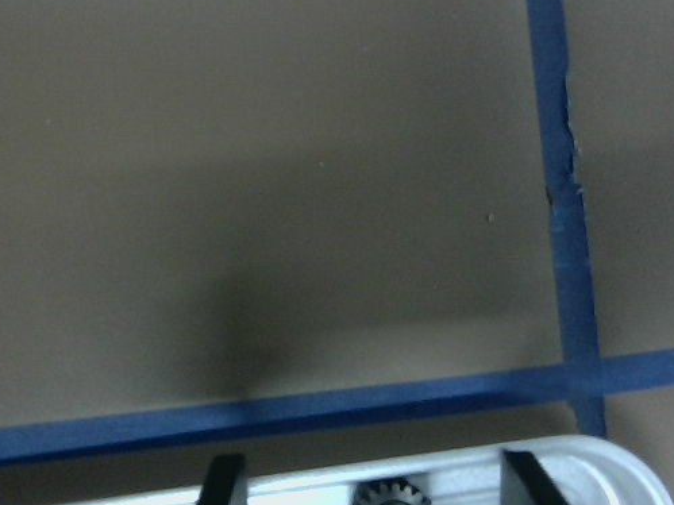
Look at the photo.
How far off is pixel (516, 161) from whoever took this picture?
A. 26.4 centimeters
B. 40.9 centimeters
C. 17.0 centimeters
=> C. 17.0 centimeters
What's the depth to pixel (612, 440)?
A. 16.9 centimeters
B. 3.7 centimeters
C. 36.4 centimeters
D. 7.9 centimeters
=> A. 16.9 centimeters
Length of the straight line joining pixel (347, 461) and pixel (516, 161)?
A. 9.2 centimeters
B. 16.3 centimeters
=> A. 9.2 centimeters
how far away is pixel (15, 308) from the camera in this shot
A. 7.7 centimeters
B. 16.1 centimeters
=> B. 16.1 centimeters
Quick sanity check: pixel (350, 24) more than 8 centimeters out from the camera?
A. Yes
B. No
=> A. Yes
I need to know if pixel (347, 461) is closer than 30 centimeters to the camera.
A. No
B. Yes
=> B. Yes
